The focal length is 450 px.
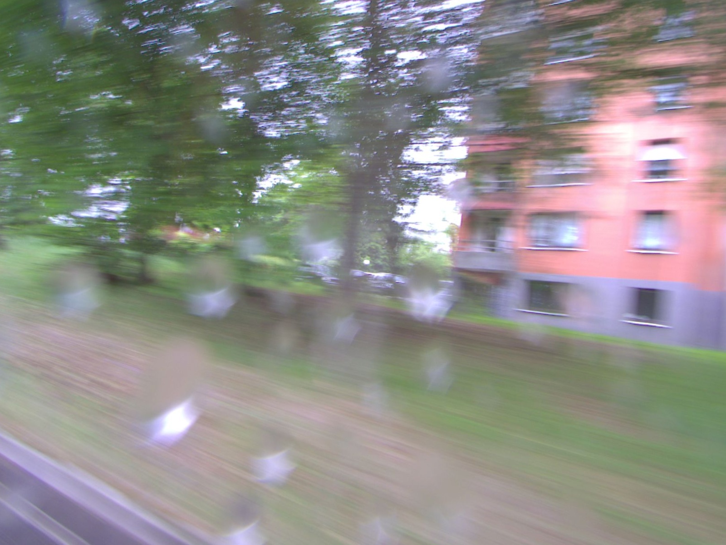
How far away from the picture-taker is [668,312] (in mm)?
16903

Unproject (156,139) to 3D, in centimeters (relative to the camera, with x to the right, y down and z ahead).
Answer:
(-261, -161, 560)

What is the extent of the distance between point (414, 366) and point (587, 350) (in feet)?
10.7

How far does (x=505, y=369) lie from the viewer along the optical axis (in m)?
5.36

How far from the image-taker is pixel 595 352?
657cm

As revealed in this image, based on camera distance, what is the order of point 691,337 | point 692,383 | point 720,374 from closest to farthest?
point 692,383 < point 720,374 < point 691,337

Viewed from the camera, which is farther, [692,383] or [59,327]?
[59,327]

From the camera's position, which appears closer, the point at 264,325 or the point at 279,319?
the point at 264,325

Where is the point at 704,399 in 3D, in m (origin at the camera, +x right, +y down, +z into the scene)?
(3.27, 1.17, 4.40)

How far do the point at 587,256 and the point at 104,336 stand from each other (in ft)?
59.4

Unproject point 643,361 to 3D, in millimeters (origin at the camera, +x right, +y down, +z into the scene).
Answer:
(3923, 1200, 6404)

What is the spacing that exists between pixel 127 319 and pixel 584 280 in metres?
17.4

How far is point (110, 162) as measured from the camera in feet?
18.9

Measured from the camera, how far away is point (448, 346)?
629 cm

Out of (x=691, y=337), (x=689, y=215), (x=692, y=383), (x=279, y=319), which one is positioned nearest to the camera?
(x=692, y=383)

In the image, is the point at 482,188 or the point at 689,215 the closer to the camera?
the point at 482,188

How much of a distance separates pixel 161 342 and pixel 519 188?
179 inches

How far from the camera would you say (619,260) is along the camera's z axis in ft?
59.0

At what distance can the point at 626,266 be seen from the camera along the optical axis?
58.5ft

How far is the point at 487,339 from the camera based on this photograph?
7.04m

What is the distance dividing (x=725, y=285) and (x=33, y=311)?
22.7 m

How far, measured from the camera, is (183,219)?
224 inches

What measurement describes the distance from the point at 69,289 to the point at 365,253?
7841 millimetres
